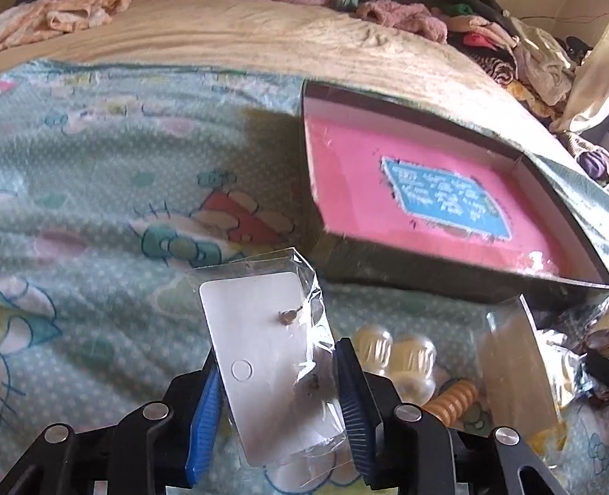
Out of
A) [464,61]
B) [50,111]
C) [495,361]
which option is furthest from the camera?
[464,61]

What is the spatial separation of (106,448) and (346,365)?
0.234ft

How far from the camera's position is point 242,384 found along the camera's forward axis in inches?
3.89

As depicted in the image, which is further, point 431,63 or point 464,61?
point 464,61

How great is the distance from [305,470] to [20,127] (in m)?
0.37

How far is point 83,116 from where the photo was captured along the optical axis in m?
0.26

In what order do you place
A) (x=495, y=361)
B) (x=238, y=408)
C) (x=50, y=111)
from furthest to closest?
1. (x=50, y=111)
2. (x=495, y=361)
3. (x=238, y=408)

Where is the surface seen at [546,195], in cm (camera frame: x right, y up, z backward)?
(29.1, 6.6, -32.5)

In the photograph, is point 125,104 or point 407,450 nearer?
point 407,450

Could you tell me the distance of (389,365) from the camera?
0.14 meters

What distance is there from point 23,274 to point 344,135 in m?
0.29

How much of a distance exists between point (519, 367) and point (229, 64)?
46.9cm

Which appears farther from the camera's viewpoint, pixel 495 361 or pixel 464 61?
pixel 464 61

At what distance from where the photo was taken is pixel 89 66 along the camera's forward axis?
0.35 metres

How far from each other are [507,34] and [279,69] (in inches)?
64.91

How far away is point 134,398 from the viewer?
0.404 ft

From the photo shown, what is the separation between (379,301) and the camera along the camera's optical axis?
0.18 m

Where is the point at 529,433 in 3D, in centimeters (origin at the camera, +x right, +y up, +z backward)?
(12.7, -9.9, -13.5)

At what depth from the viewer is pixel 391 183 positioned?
274mm

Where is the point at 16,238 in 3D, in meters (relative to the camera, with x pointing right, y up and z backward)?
(-0.171, 0.009, -0.147)

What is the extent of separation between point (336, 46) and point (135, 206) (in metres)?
0.59

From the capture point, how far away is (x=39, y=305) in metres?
0.13

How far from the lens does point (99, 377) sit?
0.12 metres
